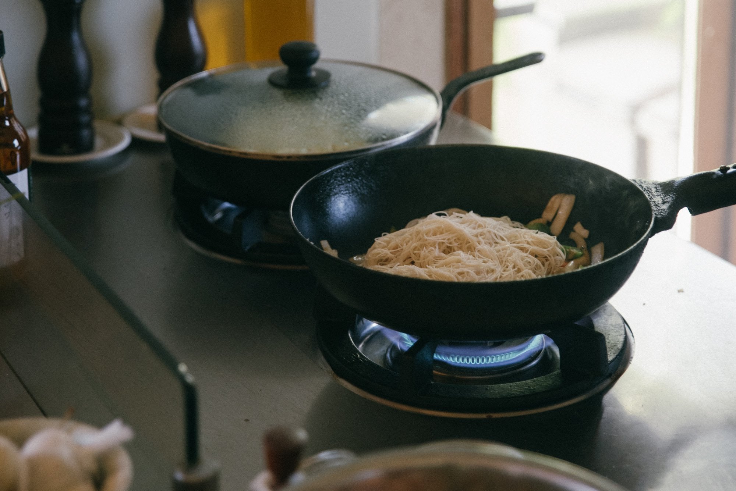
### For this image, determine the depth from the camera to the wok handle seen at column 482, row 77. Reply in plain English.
It's 1.282 meters away.

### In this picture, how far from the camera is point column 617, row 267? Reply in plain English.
Close to 0.944 meters.

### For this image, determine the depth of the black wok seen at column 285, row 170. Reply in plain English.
Its depth is about 1.138 meters.

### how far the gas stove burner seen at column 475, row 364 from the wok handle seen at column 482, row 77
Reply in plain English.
~0.380 meters

